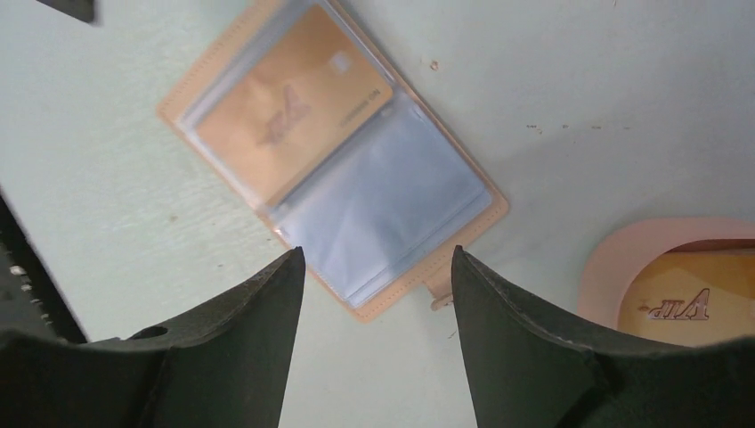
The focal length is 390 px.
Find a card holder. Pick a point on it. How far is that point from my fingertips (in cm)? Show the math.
Where the fingertips would meet: at (376, 257), depth ≈ 14.9 cm
Card holder: at (292, 106), depth ≈ 18.5 cm
Forward = object depth − fingertip depth = 18.5 − 14.9 = 3.6 cm
Right of the fingertips ≈ -4.1 cm
Down from the fingertips ≈ -6.9 cm
Distance = √(forward² + right² + down²) = √(3.6² + (-4.1)² + (-6.9)²) = 8.8 cm
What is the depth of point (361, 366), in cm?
22.5
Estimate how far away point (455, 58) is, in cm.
18.6
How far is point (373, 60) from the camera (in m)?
0.183
